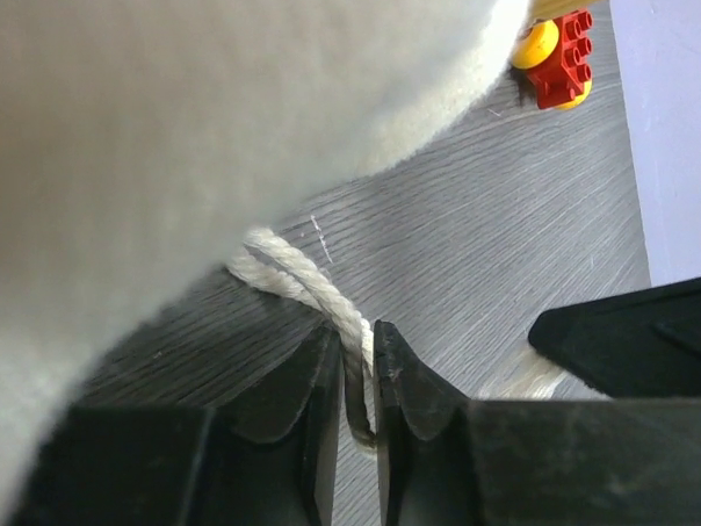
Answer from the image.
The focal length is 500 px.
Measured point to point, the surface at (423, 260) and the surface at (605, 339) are 7.7 cm apart.
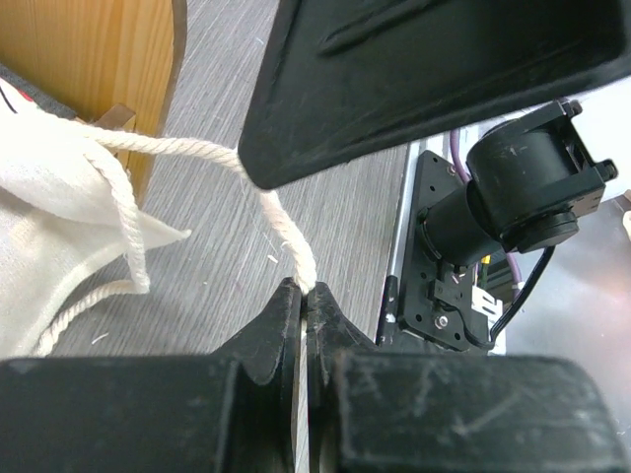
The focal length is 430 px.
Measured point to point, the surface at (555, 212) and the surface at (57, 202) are 28.0 cm apart.
